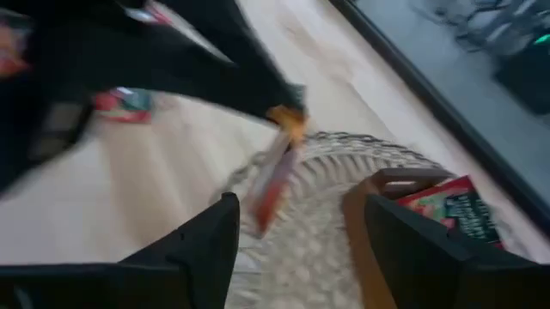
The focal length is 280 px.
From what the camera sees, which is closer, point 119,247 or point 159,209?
point 119,247

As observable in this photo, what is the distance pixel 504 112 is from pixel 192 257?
2.623 meters

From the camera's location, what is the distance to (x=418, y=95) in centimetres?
40.5

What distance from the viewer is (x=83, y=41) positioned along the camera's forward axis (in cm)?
8.4

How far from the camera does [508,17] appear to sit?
2328 mm

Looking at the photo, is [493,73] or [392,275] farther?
[493,73]

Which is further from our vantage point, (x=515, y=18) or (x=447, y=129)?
(x=515, y=18)

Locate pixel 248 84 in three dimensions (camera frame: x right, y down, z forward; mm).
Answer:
(-10, -25, 98)

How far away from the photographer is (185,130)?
27.3cm

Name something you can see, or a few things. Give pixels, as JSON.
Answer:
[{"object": "sachet", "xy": [273, 181]}]

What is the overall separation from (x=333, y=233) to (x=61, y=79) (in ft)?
0.747

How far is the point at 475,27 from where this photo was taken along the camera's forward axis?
2.530 meters

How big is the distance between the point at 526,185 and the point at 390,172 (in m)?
0.248

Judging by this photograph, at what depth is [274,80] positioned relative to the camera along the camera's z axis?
0.098 m

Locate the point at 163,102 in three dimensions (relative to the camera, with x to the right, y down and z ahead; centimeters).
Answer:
(-11.4, -5.4, 28.3)

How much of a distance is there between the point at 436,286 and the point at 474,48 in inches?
121.08

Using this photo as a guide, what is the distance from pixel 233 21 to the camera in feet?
0.289

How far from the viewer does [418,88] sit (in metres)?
0.405
